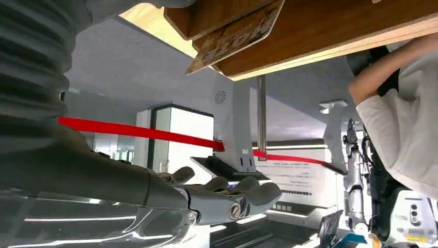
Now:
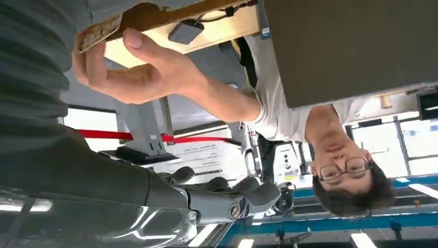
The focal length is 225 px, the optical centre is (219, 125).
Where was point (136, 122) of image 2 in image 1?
[230, 133]
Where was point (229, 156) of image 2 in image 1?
[322, 180]
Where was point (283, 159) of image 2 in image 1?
[409, 210]
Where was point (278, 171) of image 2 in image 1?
[399, 224]
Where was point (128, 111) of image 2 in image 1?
[225, 118]
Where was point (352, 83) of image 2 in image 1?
out of view
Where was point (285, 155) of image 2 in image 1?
[414, 206]
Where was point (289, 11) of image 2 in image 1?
out of view
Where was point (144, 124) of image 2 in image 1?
[237, 136]
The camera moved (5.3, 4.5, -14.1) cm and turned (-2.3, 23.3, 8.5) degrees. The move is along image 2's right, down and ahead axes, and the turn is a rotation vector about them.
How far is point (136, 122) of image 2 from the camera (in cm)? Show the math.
Match in image 1: (230, 133)
Lens distortion: small
With the camera's turn undone = (230, 133) rotated by (2.3, -23.3, -8.5) degrees = (136, 129)
Shift in y = 129 - 122 = 7 px, too small to triangulate
Depth ~ 142.4 cm
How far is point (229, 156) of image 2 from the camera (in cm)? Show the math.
Match in image 1: (322, 180)
Lens distortion: small
With the camera's turn undone = (322, 180) rotated by (2.3, -23.3, -8.5) degrees = (229, 158)
Shift in y = 158 - 156 = 2 px, too small to triangulate
Depth ~ 734.3 cm
